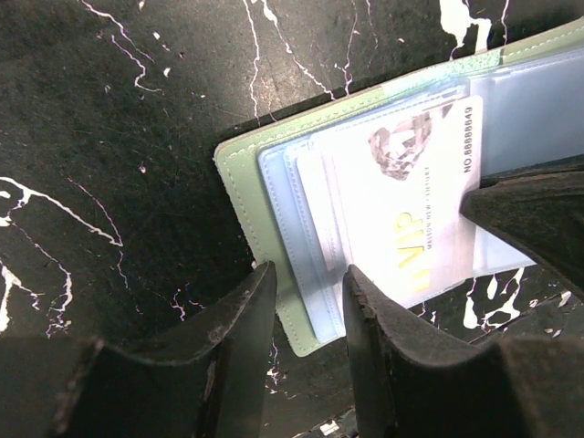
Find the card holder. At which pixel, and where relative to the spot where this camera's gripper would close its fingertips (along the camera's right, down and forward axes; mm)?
[241,182], offset (-22, -31, -21)

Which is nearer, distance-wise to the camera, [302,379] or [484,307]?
[302,379]

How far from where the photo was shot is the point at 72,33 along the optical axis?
101mm

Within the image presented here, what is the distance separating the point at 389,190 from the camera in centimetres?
14.1

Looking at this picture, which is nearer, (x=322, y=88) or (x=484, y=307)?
(x=322, y=88)

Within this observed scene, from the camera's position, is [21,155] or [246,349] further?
[21,155]

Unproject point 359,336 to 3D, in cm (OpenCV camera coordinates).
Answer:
(1.7, 2.9, 9.5)

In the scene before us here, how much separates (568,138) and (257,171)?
0.396 feet

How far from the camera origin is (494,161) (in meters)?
0.148

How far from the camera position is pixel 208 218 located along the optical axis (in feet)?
0.441

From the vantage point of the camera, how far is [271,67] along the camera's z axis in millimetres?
119

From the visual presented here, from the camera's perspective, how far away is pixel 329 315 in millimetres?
162

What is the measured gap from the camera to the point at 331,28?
4.69 inches

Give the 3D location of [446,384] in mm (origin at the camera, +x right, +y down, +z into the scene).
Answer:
(17, 19, 43)

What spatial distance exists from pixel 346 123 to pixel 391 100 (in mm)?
19

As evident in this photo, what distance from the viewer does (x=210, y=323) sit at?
0.088 meters

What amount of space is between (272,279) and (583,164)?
109 millimetres

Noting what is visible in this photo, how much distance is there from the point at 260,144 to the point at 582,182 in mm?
99
